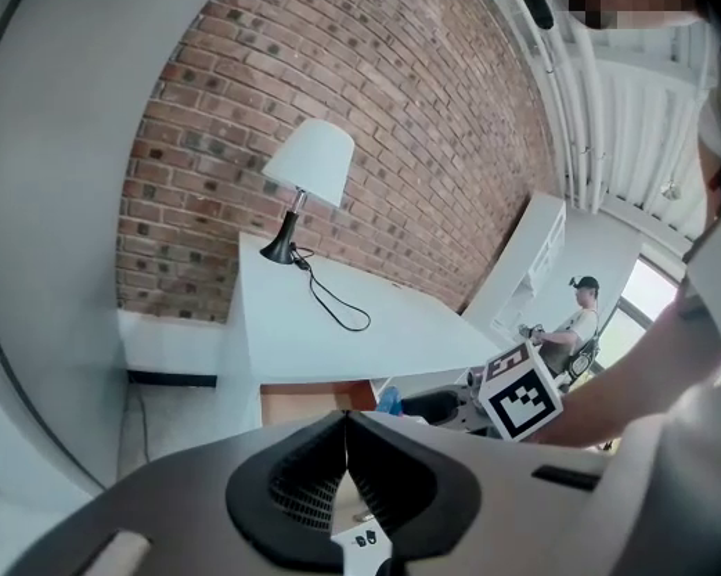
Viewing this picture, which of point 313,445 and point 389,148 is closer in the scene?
point 313,445

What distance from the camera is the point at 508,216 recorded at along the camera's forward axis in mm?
1516

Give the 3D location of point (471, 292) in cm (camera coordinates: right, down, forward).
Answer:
(98.7, 3.1, 177.7)

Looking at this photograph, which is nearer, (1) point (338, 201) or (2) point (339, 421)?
(2) point (339, 421)

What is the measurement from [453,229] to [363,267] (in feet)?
2.113

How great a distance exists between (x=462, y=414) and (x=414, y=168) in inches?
38.25

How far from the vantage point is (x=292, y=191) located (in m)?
0.681

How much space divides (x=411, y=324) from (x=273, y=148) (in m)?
0.714

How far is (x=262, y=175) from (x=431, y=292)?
4.043 ft

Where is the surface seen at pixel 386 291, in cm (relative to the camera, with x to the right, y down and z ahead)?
(11.0, 1.4, 87.0)

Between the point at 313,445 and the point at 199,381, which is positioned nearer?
the point at 313,445

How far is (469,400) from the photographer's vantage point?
0.212 m

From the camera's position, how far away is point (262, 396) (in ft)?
1.320

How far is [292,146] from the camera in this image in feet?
1.401

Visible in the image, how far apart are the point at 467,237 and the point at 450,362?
1.077m

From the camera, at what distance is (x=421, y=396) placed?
27.4 centimetres

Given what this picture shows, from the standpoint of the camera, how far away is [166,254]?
1.755 feet

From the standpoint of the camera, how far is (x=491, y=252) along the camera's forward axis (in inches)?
64.29

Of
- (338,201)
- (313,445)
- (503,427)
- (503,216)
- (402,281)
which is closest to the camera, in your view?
(313,445)

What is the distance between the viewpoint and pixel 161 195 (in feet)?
1.494

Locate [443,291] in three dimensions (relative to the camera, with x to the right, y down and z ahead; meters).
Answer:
(0.613, 0.020, 1.510)

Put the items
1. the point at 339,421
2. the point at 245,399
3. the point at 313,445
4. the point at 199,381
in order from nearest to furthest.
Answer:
the point at 313,445
the point at 339,421
the point at 245,399
the point at 199,381

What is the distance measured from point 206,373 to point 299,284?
71.9 cm
